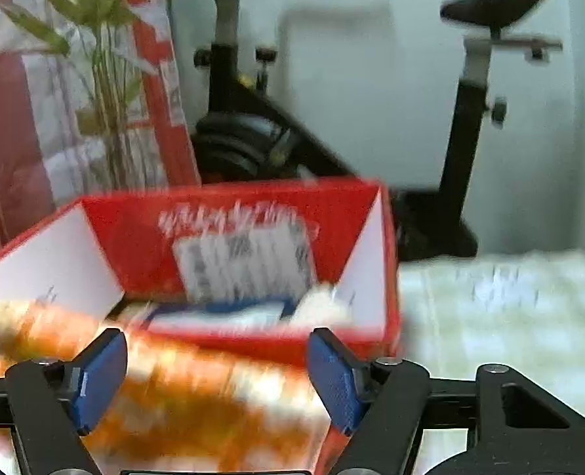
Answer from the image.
Depth reading at the spot at column 120, row 204?
About 0.461 metres

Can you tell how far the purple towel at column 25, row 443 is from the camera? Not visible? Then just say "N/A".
N/A

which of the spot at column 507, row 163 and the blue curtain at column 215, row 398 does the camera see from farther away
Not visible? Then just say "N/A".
N/A

is there a red box here
Yep

